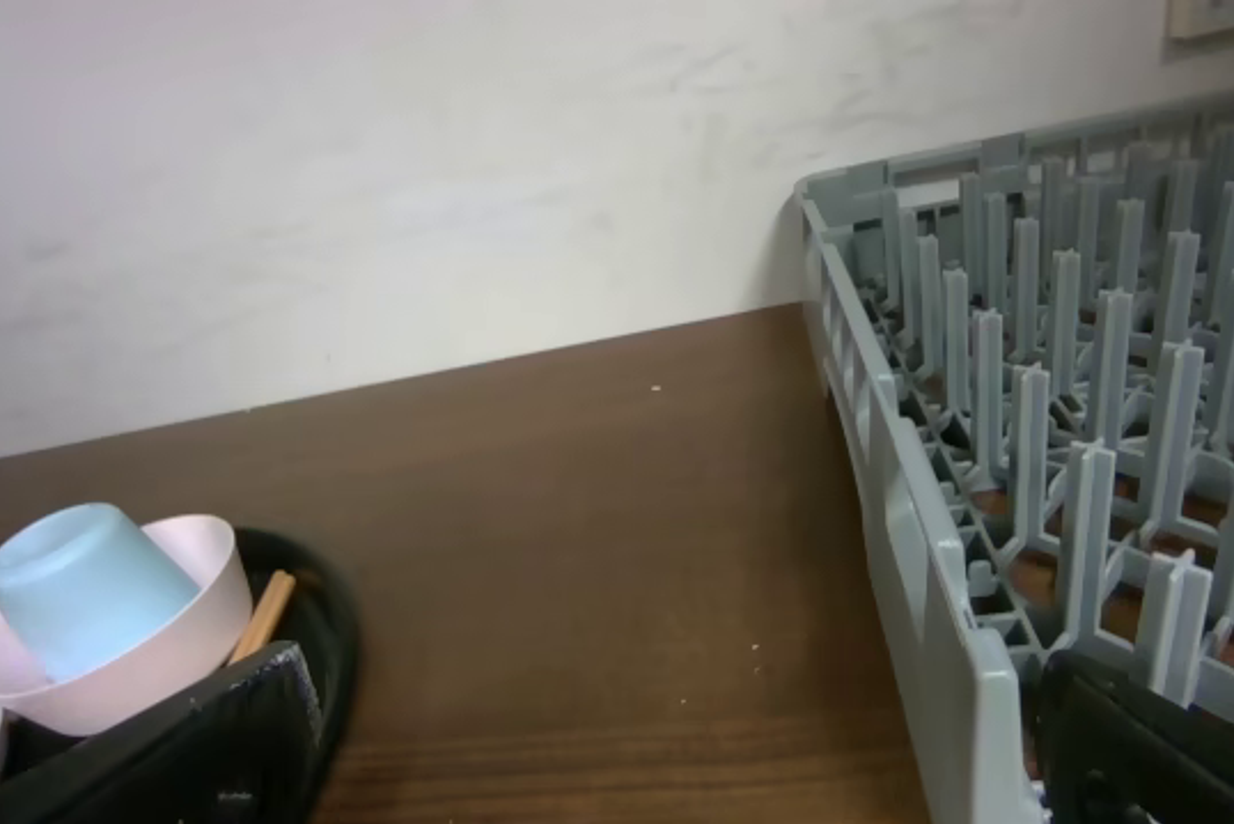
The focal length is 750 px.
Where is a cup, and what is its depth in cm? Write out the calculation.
Location: (86, 584)
Edges: (39, 519), (134, 646)
Apparent size = √((134 - 39)² + (646 - 519)²) = 159 px
Real size ≈ 7.3 cm
Depth = focal length × real size / apparent size = 750 × 7.3 / 159 = 34.4 cm
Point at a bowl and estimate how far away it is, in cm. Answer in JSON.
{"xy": [81, 703], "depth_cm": 31.5}
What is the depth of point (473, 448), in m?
0.52
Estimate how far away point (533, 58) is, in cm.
52.8
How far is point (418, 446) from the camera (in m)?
0.54
